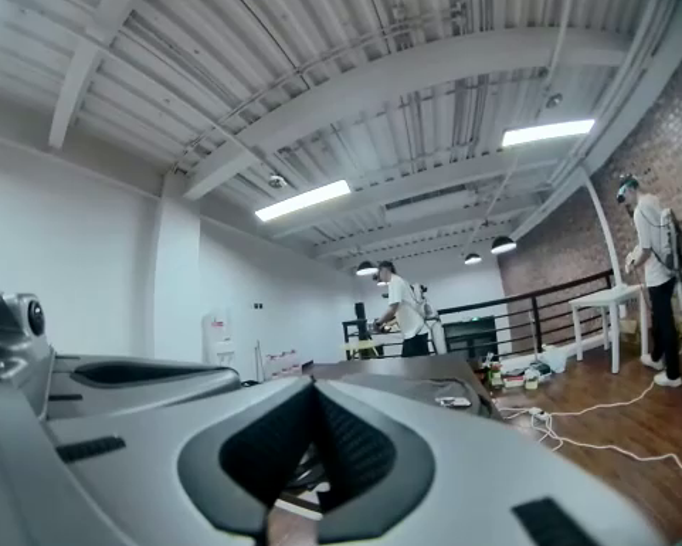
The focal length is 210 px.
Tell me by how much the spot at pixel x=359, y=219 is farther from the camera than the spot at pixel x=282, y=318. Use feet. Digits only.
2

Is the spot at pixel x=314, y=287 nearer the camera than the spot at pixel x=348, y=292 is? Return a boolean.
true

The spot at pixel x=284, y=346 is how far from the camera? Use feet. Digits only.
12

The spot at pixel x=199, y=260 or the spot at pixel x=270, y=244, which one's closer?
spot at pixel x=199, y=260

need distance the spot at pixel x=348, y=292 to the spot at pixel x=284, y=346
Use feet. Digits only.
10

